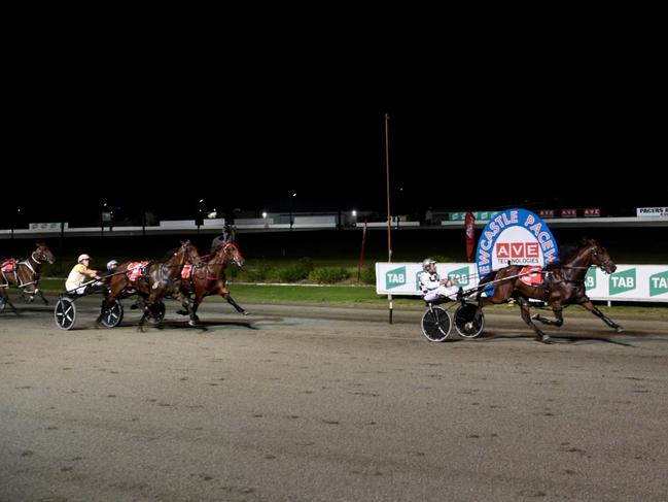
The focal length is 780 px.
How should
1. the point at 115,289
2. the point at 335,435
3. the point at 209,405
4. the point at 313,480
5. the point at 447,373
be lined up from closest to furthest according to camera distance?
the point at 313,480 → the point at 335,435 → the point at 209,405 → the point at 447,373 → the point at 115,289

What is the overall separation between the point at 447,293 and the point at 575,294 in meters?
2.22

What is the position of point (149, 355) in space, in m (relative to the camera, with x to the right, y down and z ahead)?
(-3.00, 1.69, 12.72)

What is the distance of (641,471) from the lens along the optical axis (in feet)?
20.6

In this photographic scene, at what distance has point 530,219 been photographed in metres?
17.8

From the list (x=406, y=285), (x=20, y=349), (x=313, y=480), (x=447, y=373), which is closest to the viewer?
(x=313, y=480)

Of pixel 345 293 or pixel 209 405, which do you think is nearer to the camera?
pixel 209 405

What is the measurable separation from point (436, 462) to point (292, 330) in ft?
31.1

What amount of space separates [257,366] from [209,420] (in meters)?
3.32

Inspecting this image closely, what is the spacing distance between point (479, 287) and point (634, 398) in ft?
16.6

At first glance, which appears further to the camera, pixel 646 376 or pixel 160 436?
pixel 646 376

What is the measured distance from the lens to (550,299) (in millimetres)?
13724

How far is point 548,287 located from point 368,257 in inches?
927

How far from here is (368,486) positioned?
610cm

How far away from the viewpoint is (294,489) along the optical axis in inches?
239

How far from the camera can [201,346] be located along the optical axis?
1366cm

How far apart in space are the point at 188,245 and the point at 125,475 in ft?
32.6

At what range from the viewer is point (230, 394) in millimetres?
9610

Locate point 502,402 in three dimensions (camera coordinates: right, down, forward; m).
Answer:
(1.91, 1.71, 8.83)

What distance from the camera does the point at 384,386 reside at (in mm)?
9968

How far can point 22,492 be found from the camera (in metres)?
6.10

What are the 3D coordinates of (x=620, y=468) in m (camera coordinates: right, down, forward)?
(2.34, 1.78, 6.39)

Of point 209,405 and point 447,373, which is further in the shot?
point 447,373
